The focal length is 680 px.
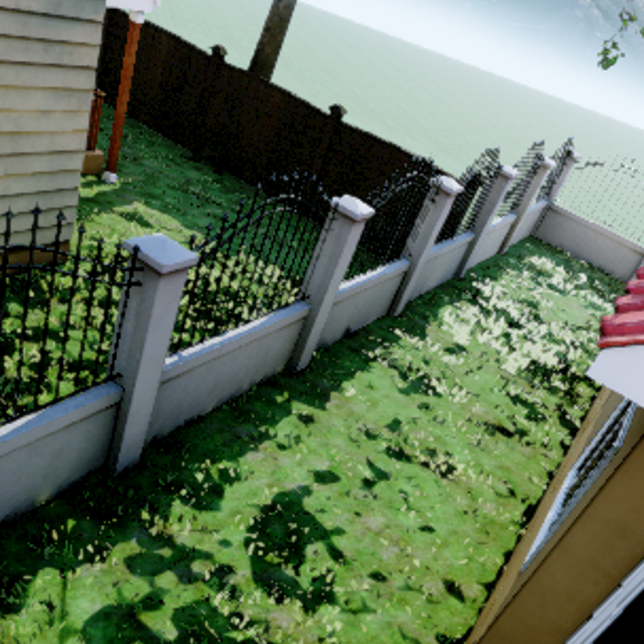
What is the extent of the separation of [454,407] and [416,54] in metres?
56.8

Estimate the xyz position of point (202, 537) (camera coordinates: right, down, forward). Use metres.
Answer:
(-1.13, 2.03, 6.08)

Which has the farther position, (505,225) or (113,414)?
(505,225)

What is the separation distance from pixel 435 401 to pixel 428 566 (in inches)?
136

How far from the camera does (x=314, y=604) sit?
5829 mm

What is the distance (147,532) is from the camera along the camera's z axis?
589cm

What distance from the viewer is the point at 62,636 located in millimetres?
4722

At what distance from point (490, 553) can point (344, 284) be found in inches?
167

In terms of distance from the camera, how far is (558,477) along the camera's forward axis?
336 inches

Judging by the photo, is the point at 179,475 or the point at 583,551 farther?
the point at 179,475

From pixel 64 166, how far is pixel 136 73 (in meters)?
8.32

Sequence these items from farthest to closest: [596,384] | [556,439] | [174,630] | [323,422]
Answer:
1. [596,384]
2. [556,439]
3. [323,422]
4. [174,630]

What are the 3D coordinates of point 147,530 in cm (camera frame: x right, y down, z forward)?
(-160, 192, 590)

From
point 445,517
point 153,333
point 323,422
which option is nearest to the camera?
point 153,333

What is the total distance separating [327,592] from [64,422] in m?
2.81

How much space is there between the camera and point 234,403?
806 centimetres

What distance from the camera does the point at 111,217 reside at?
1153 cm

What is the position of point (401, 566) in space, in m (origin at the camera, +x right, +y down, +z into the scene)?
(0.80, 2.51, 6.64)

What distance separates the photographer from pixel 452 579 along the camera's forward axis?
6.75 metres

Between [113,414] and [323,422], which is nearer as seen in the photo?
[113,414]

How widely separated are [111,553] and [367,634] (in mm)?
2381

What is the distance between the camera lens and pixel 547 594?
4908 mm

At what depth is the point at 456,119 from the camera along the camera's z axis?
122 ft
